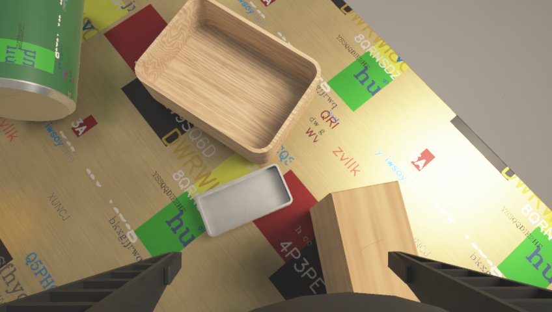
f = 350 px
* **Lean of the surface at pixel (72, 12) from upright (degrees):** 8
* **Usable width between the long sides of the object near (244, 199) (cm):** 3.1
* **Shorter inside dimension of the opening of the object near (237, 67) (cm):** 8.3
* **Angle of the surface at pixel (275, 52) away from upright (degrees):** 0
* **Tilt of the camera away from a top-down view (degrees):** 14
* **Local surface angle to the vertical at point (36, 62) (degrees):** 45
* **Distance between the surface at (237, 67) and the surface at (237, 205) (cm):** 12.1
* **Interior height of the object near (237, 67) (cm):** 3.5
